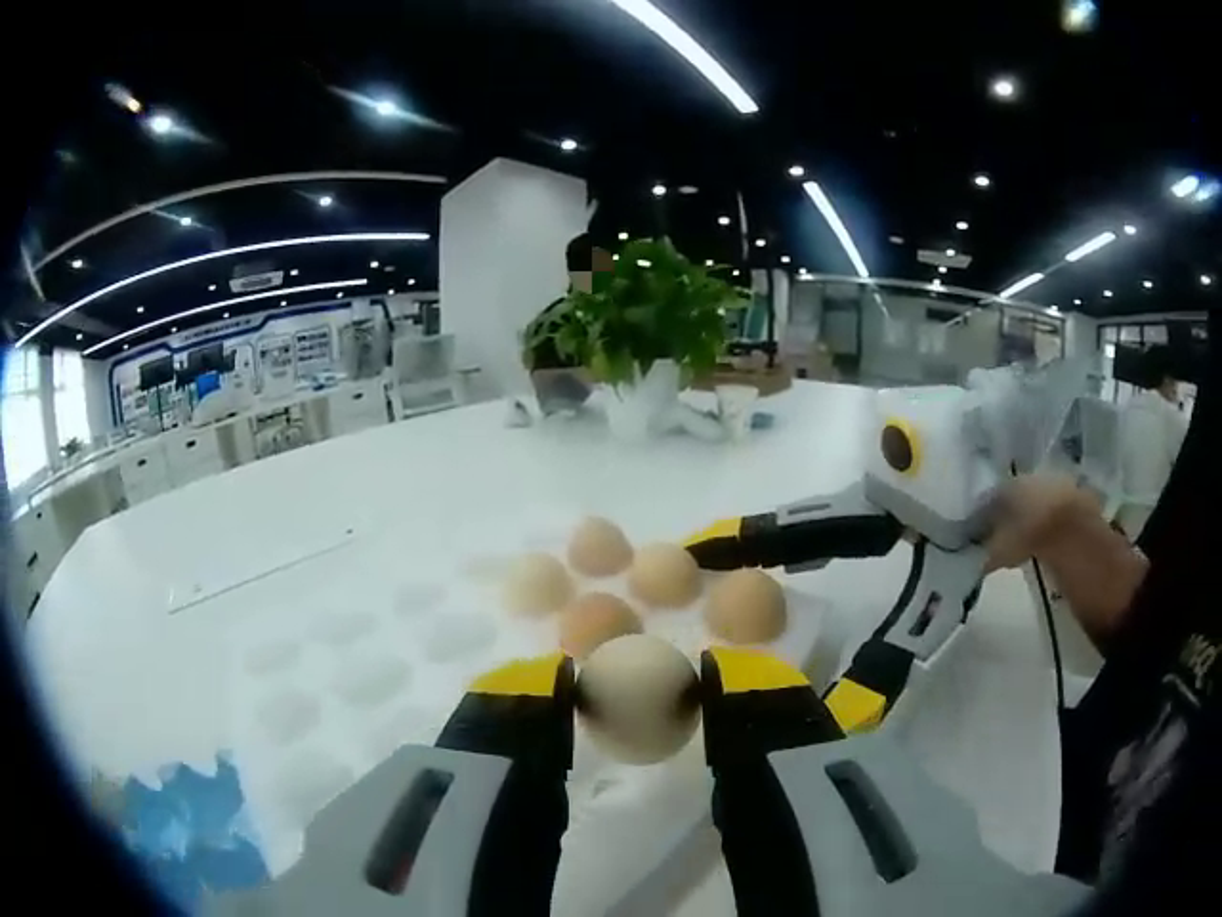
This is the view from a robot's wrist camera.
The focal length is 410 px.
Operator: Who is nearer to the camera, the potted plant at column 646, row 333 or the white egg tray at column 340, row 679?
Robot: The white egg tray
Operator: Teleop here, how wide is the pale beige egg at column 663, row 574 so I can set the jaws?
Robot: Approximately 3.9 centimeters
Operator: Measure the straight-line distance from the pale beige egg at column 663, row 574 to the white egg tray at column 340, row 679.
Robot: Approximately 18.1 centimeters
